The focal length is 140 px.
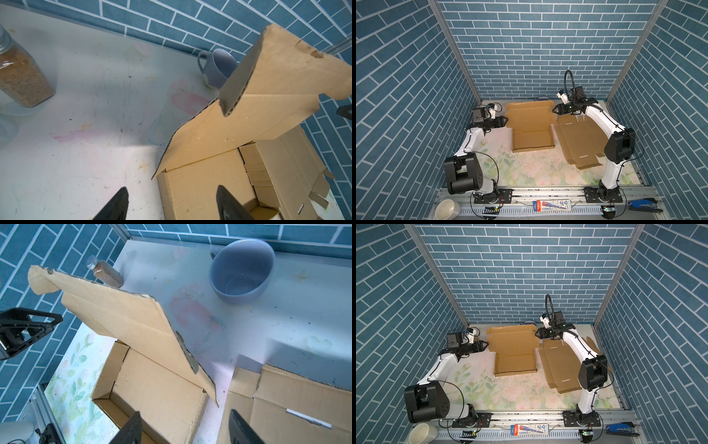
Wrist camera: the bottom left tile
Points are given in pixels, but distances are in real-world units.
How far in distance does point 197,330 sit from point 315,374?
23.7 centimetres

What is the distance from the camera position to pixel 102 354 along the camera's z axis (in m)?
0.49

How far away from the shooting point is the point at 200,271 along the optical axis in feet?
1.31

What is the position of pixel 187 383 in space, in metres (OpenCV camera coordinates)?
(0.028, 0.110, 0.321)

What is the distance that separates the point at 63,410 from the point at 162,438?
0.42 meters

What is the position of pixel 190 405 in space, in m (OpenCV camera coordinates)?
(0.033, 0.151, 0.304)

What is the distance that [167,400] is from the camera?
332 mm

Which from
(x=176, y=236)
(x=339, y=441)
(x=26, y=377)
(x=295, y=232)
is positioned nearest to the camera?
(x=339, y=441)

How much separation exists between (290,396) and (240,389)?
82mm

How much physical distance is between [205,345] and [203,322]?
0.188ft

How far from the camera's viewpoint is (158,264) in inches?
19.42

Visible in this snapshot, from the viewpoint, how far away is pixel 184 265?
436 millimetres

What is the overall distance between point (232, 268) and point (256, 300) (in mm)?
89

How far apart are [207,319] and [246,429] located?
0.949 ft

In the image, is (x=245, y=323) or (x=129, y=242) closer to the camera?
(x=245, y=323)

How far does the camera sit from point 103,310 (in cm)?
21.4

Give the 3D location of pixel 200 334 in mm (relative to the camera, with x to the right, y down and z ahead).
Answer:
(64, 0, 344)

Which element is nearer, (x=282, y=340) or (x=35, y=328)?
(x=282, y=340)

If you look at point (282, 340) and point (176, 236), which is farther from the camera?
point (176, 236)

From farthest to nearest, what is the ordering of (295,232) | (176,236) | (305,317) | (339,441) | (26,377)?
(26,377), (176,236), (295,232), (305,317), (339,441)

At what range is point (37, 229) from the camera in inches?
19.07

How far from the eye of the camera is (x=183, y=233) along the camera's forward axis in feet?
1.53

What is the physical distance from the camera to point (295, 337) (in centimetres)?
25.2
